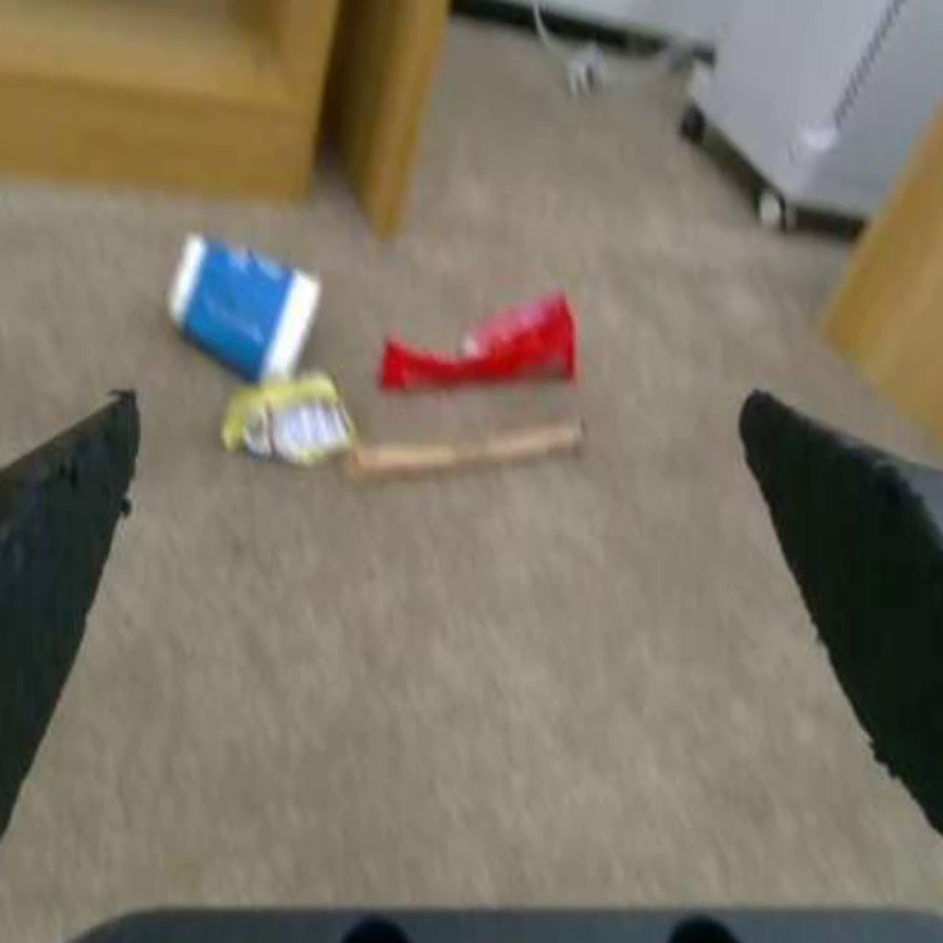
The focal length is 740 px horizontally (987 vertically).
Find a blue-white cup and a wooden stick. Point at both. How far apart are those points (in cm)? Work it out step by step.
Blue-white cup: at (243, 305), depth ≈ 65.7 cm
Wooden stick: at (376, 461), depth ≈ 68.0 cm
Offset across the image ≈ 15.7 cm
Depth offset = 68.0 - 65.7 = 2.3 cm
Total distance = √(offset across the image² + depth offset²) = √(15.7² + 2.3²) = 15.9 cm
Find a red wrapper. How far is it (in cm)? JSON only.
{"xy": [528, 344], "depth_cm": 79.7}
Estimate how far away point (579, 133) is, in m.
1.354
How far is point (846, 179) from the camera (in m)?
1.265
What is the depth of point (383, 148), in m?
0.861
